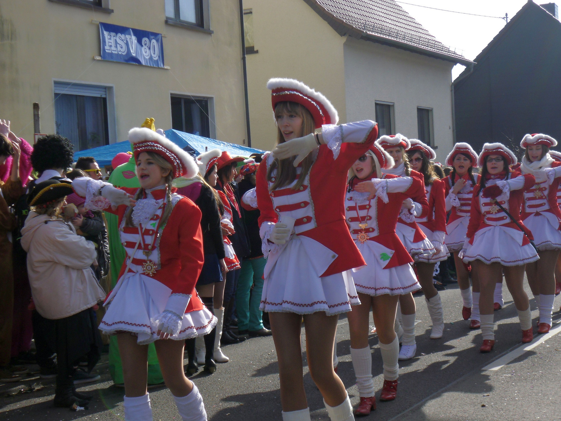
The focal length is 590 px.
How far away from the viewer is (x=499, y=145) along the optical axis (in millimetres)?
6271

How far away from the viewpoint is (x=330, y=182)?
3279mm

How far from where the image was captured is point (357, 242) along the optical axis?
465 centimetres

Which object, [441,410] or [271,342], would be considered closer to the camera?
[441,410]

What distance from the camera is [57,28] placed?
9.98 m

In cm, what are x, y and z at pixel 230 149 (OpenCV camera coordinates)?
(-83, -102, 977)

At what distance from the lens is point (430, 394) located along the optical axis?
15.6 feet

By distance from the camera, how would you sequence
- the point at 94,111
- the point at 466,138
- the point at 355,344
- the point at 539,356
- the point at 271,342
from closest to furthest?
the point at 355,344
the point at 539,356
the point at 271,342
the point at 94,111
the point at 466,138

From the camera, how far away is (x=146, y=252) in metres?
3.43

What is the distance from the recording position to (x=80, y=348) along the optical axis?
4.70 metres

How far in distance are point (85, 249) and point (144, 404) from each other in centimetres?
202

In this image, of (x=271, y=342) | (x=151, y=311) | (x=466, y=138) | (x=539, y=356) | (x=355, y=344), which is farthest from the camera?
(x=466, y=138)

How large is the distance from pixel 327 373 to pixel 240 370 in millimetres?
2772

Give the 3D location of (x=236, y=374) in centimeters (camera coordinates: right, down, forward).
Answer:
(-42, 155, 561)

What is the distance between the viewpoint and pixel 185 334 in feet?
10.9

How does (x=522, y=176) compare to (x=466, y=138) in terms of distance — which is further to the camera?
(x=466, y=138)

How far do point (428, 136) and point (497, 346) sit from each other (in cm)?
1583

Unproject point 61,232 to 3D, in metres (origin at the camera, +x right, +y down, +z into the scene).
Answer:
(-1.81, 0.18, 4.88)

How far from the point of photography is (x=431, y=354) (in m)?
5.98

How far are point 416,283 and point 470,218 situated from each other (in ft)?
7.18

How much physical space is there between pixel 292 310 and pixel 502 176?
4.03 meters

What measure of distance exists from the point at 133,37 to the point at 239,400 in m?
8.42

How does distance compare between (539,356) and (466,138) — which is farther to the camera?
(466,138)
